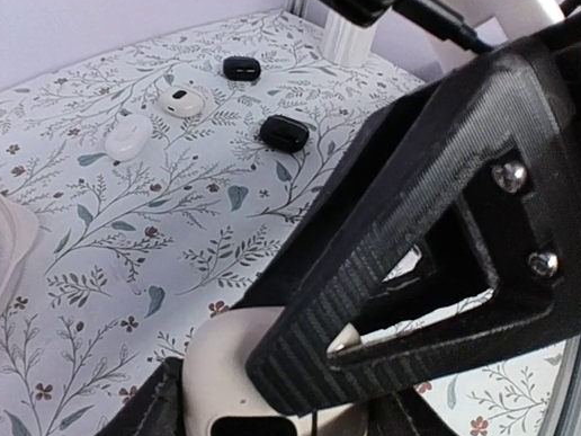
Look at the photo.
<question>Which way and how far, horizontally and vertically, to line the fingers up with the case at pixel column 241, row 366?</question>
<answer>left: 0.7 cm, then up: 2.0 cm</answer>
